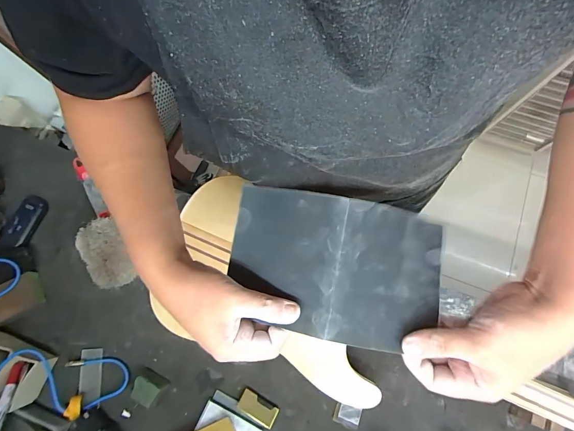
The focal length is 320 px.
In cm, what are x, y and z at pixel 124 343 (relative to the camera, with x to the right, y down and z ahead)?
(-31.2, 24.6, 58.9)

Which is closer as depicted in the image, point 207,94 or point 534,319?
point 207,94

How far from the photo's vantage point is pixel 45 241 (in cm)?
63.8

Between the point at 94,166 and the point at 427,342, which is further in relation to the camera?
the point at 94,166

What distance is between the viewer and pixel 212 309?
0.937ft

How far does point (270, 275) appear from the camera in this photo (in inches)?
12.93

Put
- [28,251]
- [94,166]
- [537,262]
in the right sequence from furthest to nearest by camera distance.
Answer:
[28,251] > [94,166] > [537,262]

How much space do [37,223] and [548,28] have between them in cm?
81.1

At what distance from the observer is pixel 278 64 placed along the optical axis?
20.1 cm

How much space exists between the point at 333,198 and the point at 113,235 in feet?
1.425

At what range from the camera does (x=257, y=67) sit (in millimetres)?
199

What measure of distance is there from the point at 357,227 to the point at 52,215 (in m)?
0.665

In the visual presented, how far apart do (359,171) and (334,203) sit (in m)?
0.041

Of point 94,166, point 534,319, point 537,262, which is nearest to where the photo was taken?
point 534,319

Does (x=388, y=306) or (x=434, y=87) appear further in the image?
(x=388, y=306)

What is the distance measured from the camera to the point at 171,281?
0.972 feet

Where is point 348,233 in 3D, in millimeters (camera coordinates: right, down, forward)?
(61, 18, 317)

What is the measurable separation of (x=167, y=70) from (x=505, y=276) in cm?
163.5

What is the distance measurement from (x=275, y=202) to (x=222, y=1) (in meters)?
0.198

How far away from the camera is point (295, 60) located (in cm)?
20.4

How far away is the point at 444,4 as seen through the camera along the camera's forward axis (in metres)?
0.170

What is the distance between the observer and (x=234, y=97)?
0.739 feet

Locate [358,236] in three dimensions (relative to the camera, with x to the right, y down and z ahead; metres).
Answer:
(0.070, 0.021, 0.316)
